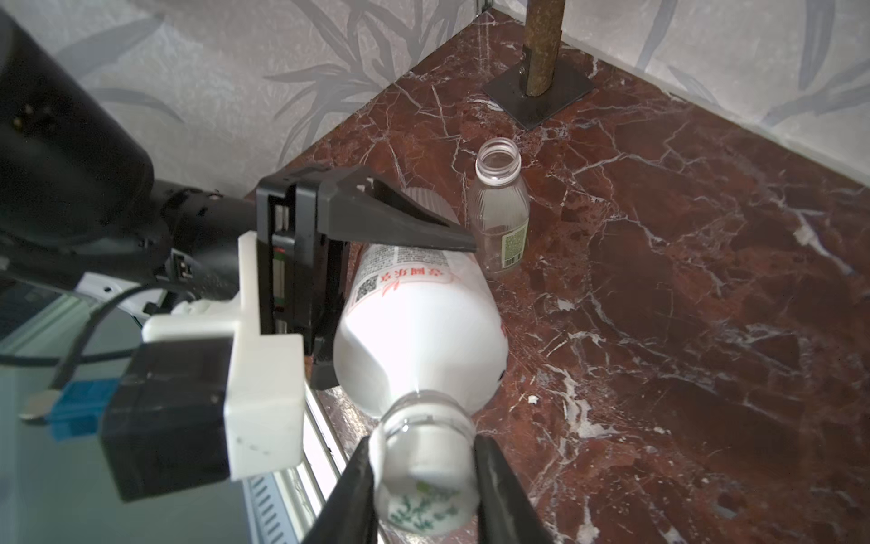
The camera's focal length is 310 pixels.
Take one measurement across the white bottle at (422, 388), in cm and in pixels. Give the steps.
Real size ≈ 6.3 cm
Opposite edges: (335, 371), (486, 402)
Size in pixels = √((486 − 335)² + (402 − 371)²) = 154 px
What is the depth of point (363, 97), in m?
0.706
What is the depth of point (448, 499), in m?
0.079
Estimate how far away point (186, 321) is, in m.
0.097
